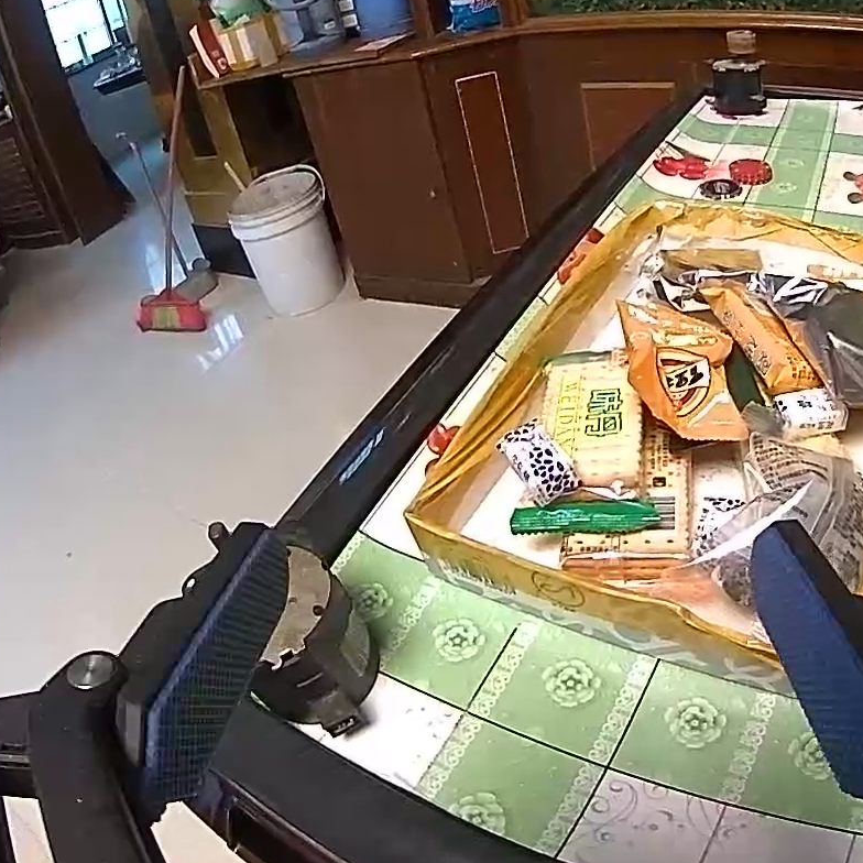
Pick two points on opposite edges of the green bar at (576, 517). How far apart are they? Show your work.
True size ≈ 6.1 cm
Opposite edges: (510, 517), (657, 517)
Size in pixels = 657 − 510 = 147 px
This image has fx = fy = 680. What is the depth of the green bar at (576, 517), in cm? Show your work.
Depth = focal length × true size ÷ size in pixels = 680 × 6.1 ÷ 147 = 28.2 cm
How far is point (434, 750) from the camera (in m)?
0.225
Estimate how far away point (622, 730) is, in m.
0.221
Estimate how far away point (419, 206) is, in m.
1.726
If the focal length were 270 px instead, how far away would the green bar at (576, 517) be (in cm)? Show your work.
Depth = focal length × true size ÷ size in pixels = 270 × 6.1 ÷ 147 = 11.2 cm
